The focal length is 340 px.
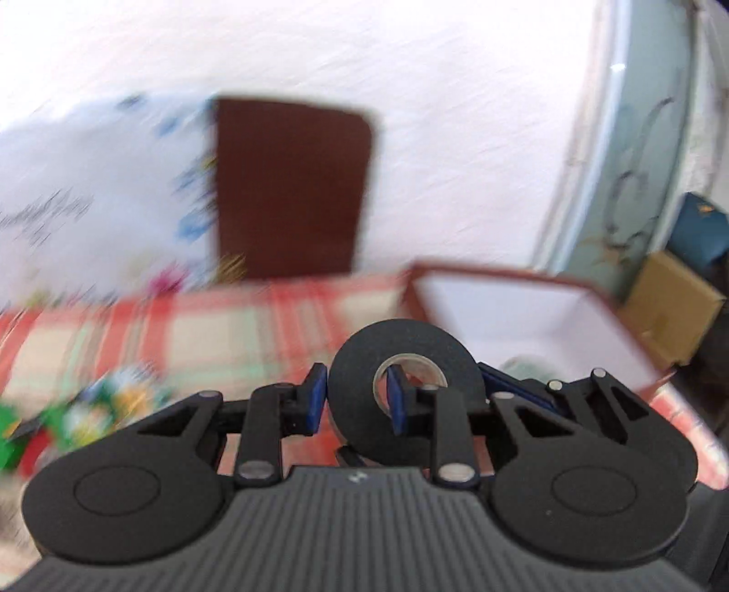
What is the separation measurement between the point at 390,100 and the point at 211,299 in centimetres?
32.1

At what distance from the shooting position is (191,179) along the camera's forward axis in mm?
316

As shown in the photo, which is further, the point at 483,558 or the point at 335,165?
the point at 335,165

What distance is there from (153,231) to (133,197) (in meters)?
0.04

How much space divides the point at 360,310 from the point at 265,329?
11.0 cm

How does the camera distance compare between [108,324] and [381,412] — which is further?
[108,324]

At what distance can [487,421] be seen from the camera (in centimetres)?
8.7

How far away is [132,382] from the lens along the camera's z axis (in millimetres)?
219

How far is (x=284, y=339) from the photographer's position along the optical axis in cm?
33.2

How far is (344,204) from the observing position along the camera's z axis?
16.08 inches

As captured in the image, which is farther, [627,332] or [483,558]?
[627,332]

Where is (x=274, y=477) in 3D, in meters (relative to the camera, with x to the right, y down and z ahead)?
(-0.016, 0.036, 0.059)

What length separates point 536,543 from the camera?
0.04m

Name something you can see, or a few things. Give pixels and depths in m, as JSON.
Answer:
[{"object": "checked cloth", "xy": [218, 331], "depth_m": 0.322}, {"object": "red-rimmed box", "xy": [538, 314], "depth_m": 0.364}]

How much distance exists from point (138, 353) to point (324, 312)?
203mm

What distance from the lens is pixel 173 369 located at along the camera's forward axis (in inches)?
10.74

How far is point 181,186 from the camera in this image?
31.5cm

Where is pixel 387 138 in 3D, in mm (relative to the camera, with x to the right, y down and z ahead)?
(43, -201, 399)
